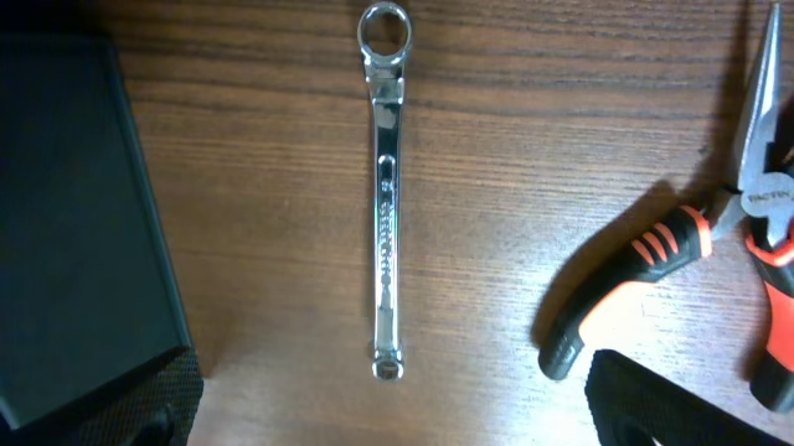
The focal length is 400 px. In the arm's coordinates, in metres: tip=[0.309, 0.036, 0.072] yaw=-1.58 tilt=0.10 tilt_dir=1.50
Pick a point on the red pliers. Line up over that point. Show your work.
Red pliers: pixel (757, 193)
Spot straight below the gripper: (413, 223)
Offset right in the picture ≈ 0.118 m
Offset up in the picture ≈ 0.024 m
Picture right, in the arm's axes = (cos(yaw), sin(yaw)) = (cos(-1.58), sin(-1.58)) = (-0.009, -1.000)
Picture up, in the arm's axes = (-sin(yaw), cos(yaw)) = (1.000, -0.009)
Move = offset right × picture right + offset up × picture up = 0.118 × (-0.009, -1.000) + 0.024 × (1.000, -0.009) = (0.023, -0.118) m
New position = tip + move = (0.309, 0.036) + (0.023, -0.118) = (0.332, -0.082) m
Length of the move = √(0.023² + (-0.118)²) = 0.120 m
Already lined up (within 0.02 m)? 0.120 ≥ 0.02, so no
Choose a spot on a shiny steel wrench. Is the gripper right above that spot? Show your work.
Shiny steel wrench: pixel (385, 67)
Spot straight below the gripper: (413, 223)
Offset right in the picture ≈ -0.010 m
Offset up in the picture ≈ 0.063 m
Picture right, in the arm's axes = (cos(yaw), sin(yaw)) = (cos(-1.58), sin(-1.58)) = (-0.009, -1.000)
Picture up, in the arm's axes = (-sin(yaw), cos(yaw)) = (1.000, -0.009)
Move = offset right × picture right + offset up × picture up = -0.010 × (-0.009, -1.000) + 0.063 × (1.000, -0.009) = (0.063, 0.009) m
New position = tip + move = (0.309, 0.036) + (0.063, 0.009) = (0.372, 0.045) m
Length of the move = √(0.063² + 0.009²) = 0.064 m
Lined up (within 0.02 m)? 0.064 ≥ 0.02, so no
